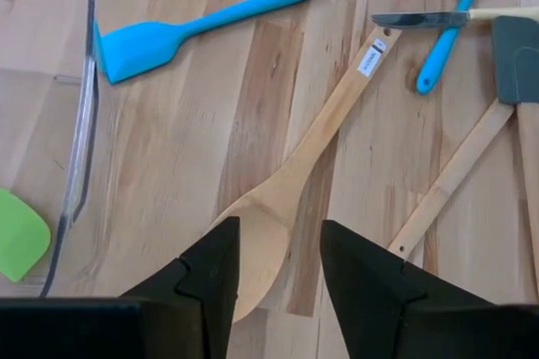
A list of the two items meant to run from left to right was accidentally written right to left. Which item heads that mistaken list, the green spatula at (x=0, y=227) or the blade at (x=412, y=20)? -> The blade.
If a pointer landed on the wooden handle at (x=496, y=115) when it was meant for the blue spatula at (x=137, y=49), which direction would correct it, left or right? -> Left.
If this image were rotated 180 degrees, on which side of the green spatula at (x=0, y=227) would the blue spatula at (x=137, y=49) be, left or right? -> Left.
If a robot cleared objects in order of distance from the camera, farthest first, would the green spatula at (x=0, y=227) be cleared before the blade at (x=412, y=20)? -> No.
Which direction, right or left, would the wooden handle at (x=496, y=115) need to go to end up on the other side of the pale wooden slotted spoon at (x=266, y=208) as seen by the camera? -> Left.
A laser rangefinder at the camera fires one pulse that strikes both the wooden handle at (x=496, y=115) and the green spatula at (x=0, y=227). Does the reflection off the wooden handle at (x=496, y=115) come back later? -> Yes.
